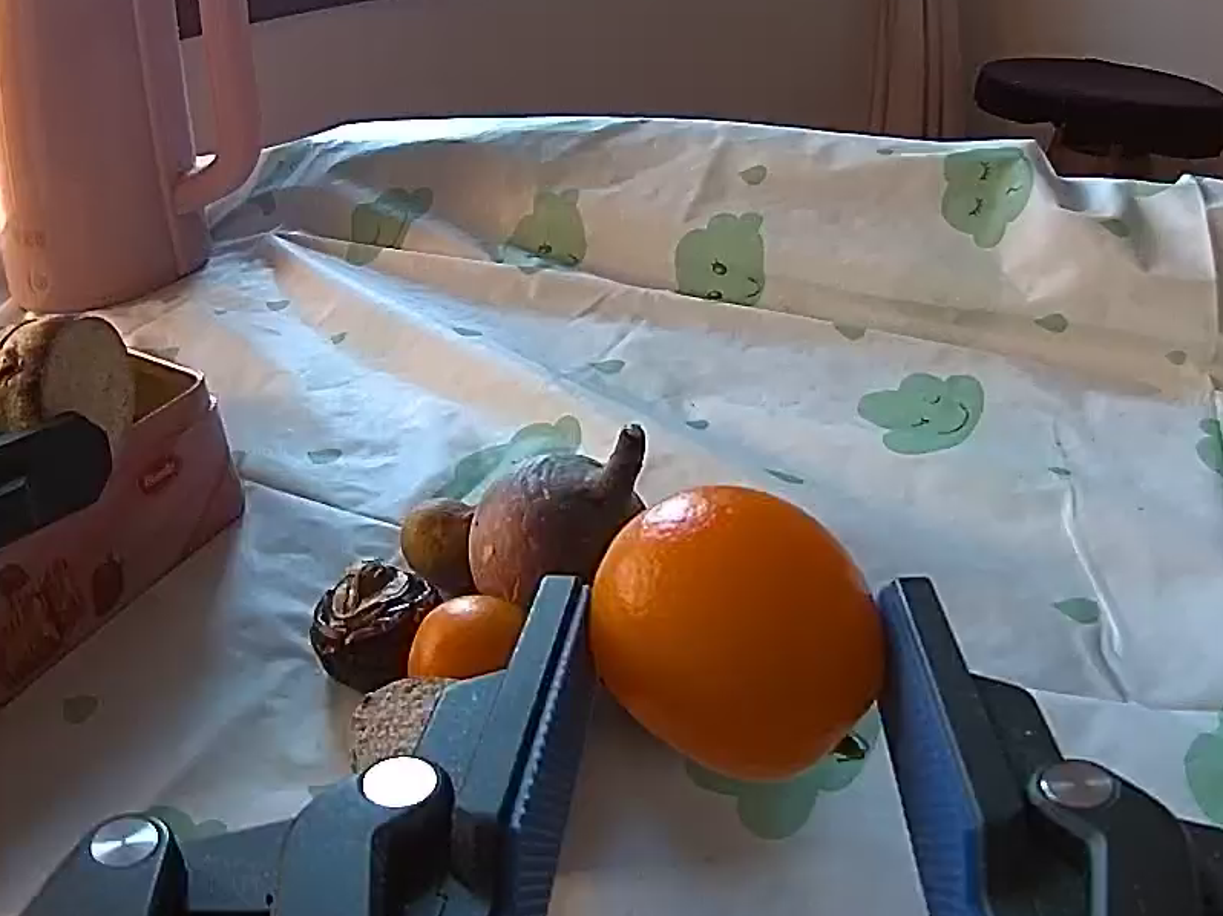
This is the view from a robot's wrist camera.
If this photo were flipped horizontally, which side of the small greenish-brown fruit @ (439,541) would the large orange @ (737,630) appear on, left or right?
left
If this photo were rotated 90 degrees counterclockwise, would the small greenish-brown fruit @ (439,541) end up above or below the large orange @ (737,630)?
below
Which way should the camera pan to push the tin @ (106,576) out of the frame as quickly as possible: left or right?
right
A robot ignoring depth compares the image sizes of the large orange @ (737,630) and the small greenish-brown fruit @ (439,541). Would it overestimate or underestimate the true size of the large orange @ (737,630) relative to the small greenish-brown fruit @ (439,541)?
overestimate
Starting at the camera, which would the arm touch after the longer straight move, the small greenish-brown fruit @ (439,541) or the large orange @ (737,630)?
the small greenish-brown fruit
